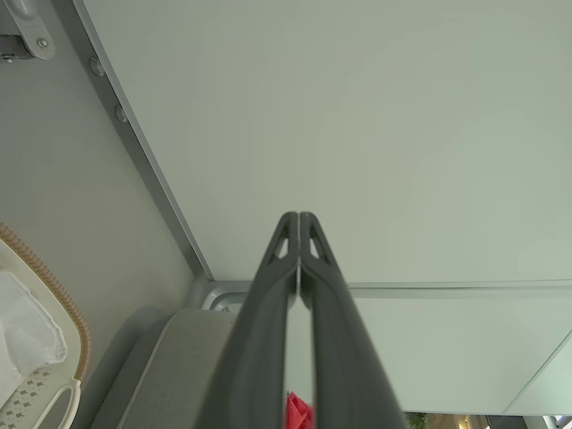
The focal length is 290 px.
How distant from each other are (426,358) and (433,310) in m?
0.29

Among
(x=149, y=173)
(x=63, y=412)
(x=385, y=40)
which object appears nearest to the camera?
(x=63, y=412)

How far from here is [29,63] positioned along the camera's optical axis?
0.46 metres

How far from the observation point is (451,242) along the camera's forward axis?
0.70 metres

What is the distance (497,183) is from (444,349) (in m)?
0.69

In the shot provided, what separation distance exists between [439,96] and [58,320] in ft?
2.24

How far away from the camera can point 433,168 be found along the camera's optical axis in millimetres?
582

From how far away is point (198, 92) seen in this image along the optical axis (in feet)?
1.81

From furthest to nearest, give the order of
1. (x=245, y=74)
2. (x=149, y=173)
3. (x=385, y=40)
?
1. (x=149, y=173)
2. (x=245, y=74)
3. (x=385, y=40)

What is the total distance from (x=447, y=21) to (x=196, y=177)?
0.56 meters

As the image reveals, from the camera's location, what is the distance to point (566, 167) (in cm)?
53.3

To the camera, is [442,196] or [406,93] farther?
[442,196]

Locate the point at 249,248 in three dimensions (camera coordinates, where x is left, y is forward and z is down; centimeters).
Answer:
(9.8, 80.6, 9.2)

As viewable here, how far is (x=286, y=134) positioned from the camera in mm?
582

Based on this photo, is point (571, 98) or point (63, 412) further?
point (571, 98)

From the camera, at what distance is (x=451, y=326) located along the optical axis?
913 mm

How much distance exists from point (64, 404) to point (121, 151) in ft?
1.68

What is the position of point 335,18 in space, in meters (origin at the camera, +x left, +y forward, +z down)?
(-0.079, 0.445, -0.312)

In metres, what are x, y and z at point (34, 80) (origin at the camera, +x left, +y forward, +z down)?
(0.428, 0.473, -0.228)

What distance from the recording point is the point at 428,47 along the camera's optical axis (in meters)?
0.45

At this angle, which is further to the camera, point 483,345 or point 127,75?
point 483,345

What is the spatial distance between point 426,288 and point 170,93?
0.82 m

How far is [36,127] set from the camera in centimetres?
47.7
